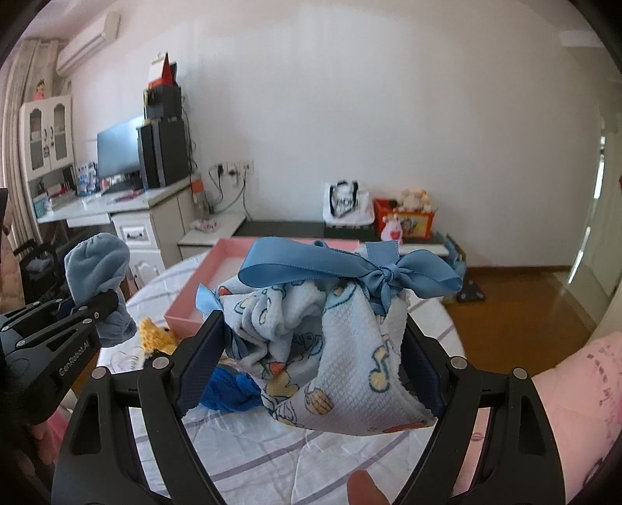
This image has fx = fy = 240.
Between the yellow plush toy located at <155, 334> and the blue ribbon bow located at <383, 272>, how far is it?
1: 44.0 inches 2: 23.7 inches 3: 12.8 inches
3
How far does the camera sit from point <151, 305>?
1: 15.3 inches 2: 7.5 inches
1
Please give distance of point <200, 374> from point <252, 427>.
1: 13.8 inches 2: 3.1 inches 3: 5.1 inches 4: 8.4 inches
4
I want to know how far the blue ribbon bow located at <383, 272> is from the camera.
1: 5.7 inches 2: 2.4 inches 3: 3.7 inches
3
